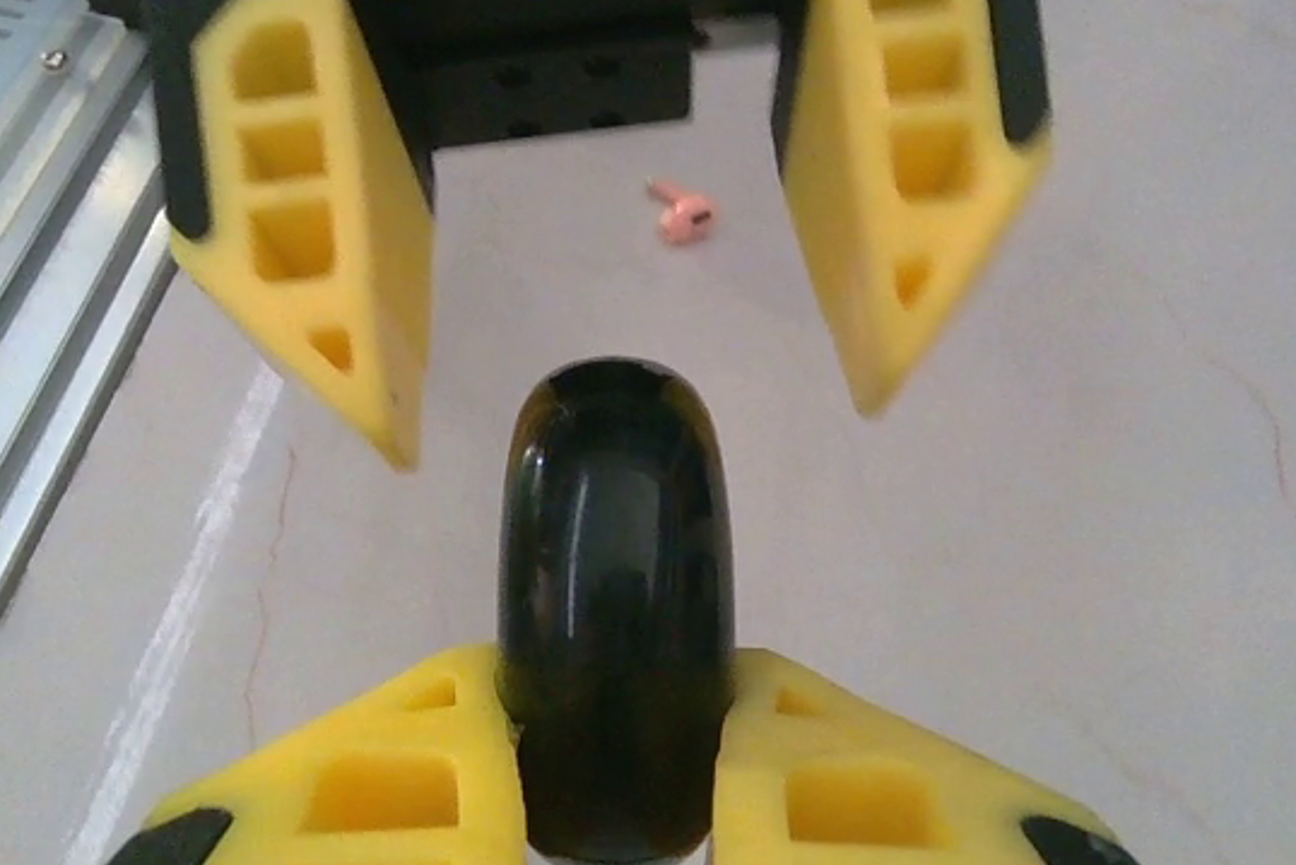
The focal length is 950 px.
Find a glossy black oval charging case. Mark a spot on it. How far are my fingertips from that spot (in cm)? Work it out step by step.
Where the fingertips would meet: pixel (623, 707), depth ~ 9.4 cm
Glossy black oval charging case: pixel (617, 538), depth ~ 7.7 cm
Ahead = object depth - fingertip depth = 7.7 - 9.4 = -1.7 cm
Right of the fingertips ~ -0.1 cm
Down from the fingertips ~ -2.0 cm
Straight-line distance = sqrt(ahead**2 + right**2 + down**2) = sqrt((-1.7)**2 + (-0.1)**2 + (-2.0)**2) = 2.6 cm
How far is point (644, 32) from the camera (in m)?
0.16
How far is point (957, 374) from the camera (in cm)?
35.1
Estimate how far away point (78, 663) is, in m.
0.28
